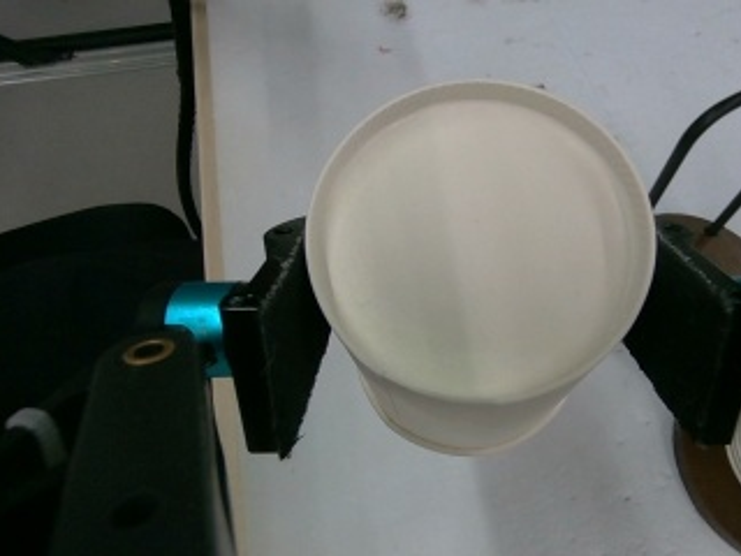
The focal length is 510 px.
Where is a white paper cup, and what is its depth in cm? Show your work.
Pixel: (482, 225)
Edge pixels: (404, 99), (562, 398)
Size in the image = sqrt((562 - 404)**2 + (398 - 99)**2) = 338 px
Actual size ~ 6.3 cm
Depth = focal length * actual size / size in the image = 510 * 6.3 / 338 = 9.5 cm
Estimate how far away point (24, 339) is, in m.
0.453
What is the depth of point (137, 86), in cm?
135.2
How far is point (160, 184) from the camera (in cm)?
119.5
